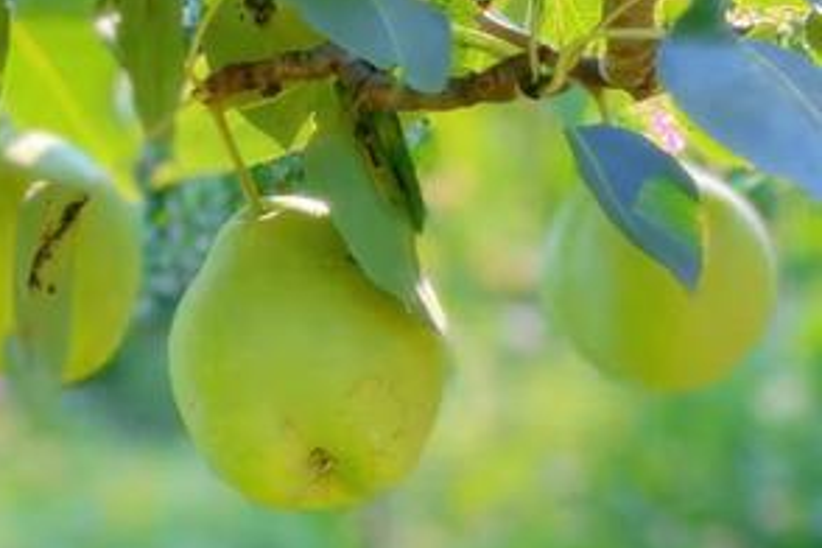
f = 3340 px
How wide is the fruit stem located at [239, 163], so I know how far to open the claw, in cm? 0.3
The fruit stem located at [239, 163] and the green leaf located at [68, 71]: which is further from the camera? green leaf
